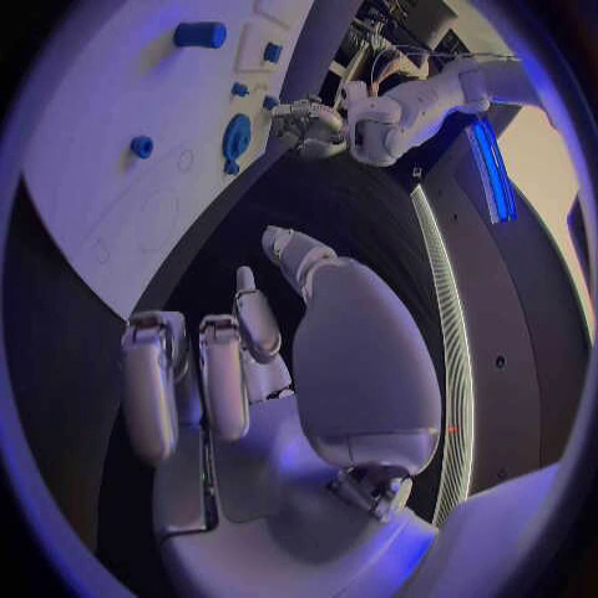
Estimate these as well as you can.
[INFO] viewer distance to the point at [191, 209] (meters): 0.19
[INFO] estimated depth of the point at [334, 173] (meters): 1.32
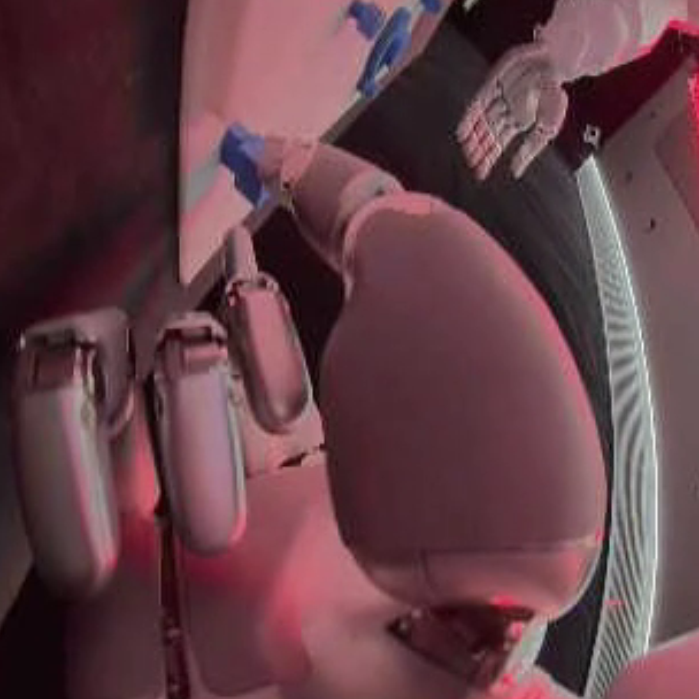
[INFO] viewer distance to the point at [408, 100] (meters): 1.16
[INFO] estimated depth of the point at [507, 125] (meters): 0.37
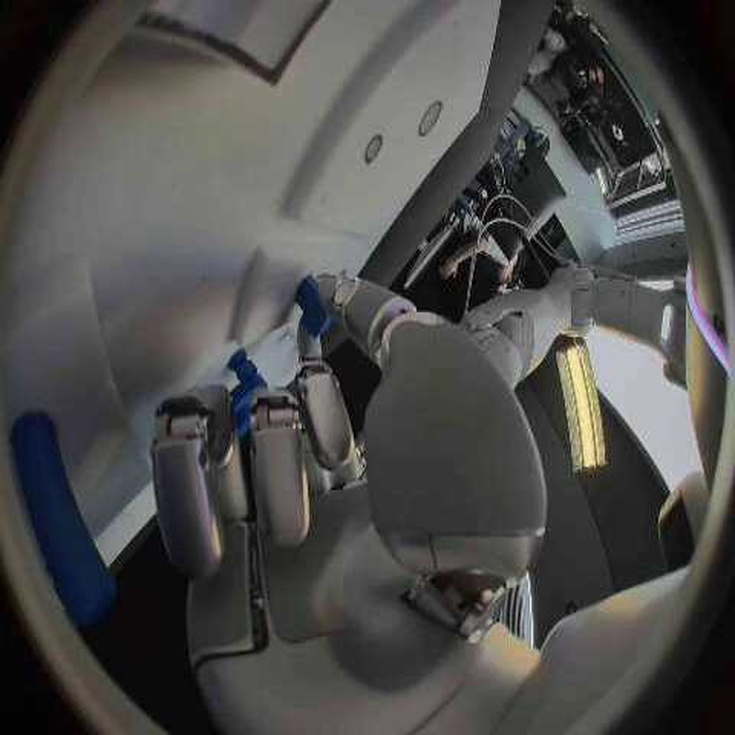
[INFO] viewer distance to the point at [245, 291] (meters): 0.08
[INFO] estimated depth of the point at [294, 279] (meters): 0.11
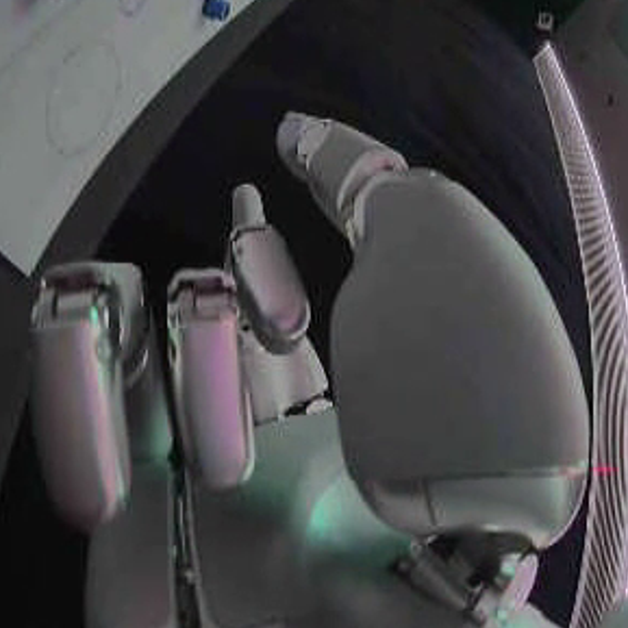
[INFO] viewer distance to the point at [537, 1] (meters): 1.61
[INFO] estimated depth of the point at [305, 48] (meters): 0.81
